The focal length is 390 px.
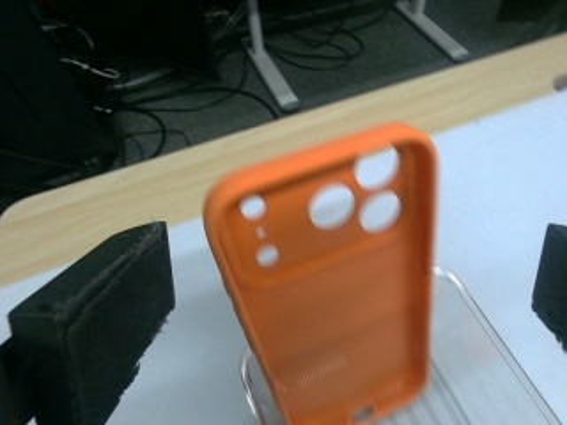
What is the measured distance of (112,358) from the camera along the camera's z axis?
0.069 metres

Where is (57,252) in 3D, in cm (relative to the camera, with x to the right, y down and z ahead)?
(-17.0, 3.0, 30.7)

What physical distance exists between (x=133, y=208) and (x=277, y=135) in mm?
140

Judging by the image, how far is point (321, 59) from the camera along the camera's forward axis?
1.588m

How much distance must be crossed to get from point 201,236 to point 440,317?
0.562 ft

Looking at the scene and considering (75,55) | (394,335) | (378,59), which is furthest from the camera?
(378,59)

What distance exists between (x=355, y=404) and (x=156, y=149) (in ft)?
4.310

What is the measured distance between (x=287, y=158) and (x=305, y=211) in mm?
21

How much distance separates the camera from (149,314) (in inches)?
3.18

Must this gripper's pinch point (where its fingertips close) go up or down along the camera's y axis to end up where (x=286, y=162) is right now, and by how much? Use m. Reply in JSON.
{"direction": "up", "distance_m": 0.022}

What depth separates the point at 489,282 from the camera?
0.236 metres

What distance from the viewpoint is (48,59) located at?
1010 mm

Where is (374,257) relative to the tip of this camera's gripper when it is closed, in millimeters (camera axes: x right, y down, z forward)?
(14, 9, 29)

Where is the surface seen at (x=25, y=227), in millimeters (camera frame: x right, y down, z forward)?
(-204, 12, 324)

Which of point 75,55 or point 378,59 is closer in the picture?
point 75,55

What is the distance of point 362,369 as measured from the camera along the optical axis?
6.86 inches

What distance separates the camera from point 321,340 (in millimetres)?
156

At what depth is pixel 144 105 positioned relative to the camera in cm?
151.3

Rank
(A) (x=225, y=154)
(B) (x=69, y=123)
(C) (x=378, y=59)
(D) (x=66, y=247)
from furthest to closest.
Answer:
(C) (x=378, y=59), (B) (x=69, y=123), (A) (x=225, y=154), (D) (x=66, y=247)

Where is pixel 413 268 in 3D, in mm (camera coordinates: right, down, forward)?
(52, 22, 149)

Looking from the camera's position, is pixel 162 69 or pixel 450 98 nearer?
pixel 450 98

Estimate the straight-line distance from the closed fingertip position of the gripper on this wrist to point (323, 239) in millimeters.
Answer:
21

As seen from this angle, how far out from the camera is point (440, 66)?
1.496 metres

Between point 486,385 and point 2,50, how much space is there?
1.167m

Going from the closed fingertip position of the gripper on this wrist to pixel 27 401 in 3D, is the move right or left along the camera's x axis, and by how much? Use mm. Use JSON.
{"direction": "left", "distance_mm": 58}

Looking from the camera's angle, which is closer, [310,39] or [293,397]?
[293,397]

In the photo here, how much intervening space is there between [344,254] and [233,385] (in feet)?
0.412
